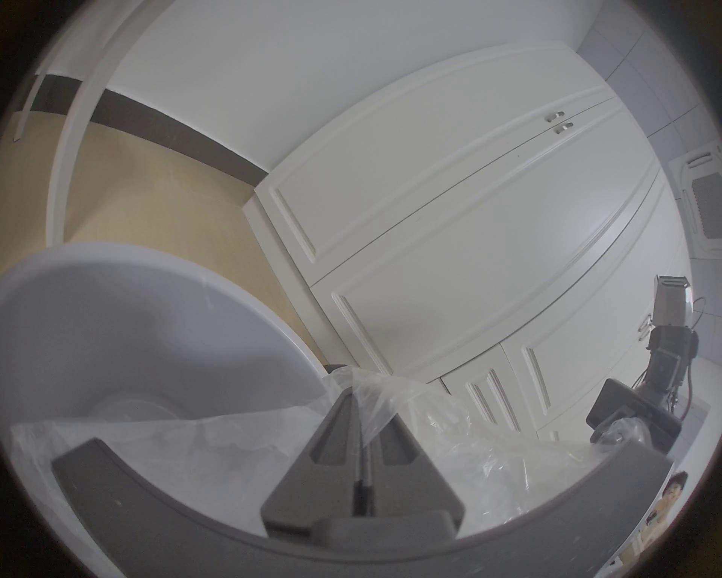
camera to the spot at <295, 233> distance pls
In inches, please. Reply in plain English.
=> It's roughly 21.2 inches from the lens.
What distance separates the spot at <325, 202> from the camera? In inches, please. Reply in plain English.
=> Looks like 20.2 inches.
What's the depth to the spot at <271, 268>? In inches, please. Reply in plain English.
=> Roughly 23.1 inches from the viewpoint.
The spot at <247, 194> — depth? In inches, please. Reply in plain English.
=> It's roughly 27.5 inches from the lens.
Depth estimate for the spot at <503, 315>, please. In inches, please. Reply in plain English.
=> 16.6 inches from the camera.
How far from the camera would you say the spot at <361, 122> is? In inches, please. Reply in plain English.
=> The camera is 18.4 inches from the spot at <361, 122>.
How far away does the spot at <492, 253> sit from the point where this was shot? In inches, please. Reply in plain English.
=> Somewhere near 16.6 inches.
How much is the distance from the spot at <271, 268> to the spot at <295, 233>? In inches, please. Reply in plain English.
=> About 5.5 inches.
